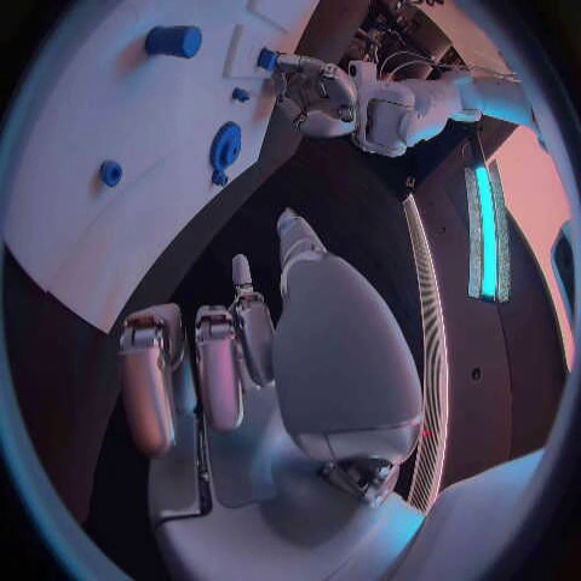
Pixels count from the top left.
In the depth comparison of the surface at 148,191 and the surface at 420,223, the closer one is the surface at 148,191.
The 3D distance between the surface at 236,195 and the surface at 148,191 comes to 27.5 centimetres.
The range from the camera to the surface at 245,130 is 21.9 centimetres.
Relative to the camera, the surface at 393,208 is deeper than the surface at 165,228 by 164.0 centimetres.
